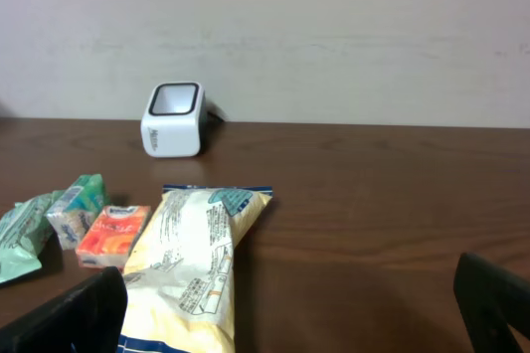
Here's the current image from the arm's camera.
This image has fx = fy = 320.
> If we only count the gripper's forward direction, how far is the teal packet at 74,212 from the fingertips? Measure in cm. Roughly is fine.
about 20 centimetres
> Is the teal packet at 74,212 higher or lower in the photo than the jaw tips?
higher
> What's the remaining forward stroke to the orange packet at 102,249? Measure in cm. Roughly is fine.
about 17 centimetres
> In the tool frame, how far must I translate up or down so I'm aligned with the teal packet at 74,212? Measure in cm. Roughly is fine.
10 centimetres down
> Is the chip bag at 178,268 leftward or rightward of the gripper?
left
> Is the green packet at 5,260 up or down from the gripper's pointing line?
down
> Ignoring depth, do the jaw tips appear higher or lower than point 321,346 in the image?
higher
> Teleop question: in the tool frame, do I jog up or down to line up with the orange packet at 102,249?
down
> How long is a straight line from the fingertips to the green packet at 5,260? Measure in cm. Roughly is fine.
about 32 centimetres
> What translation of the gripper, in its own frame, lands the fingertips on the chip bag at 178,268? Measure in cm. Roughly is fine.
9 centimetres left, 11 centimetres down, 14 centimetres forward
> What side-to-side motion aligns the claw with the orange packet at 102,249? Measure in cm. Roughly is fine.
17 centimetres left
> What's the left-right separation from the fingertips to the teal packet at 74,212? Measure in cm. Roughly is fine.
21 centimetres left
